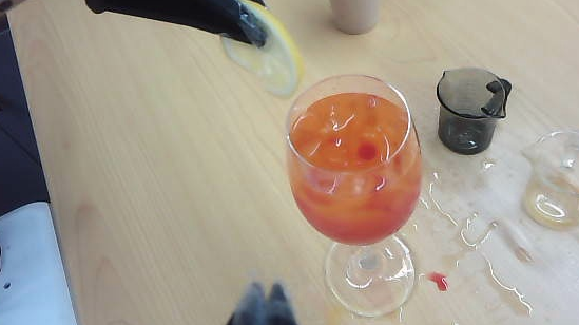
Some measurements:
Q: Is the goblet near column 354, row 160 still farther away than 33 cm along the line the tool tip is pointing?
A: no
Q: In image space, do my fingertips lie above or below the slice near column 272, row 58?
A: below
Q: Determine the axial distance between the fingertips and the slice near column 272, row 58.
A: 13.7 cm
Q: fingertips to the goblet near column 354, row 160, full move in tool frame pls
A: right: 2.8 cm, down: 7.3 cm, forward: 13.6 cm
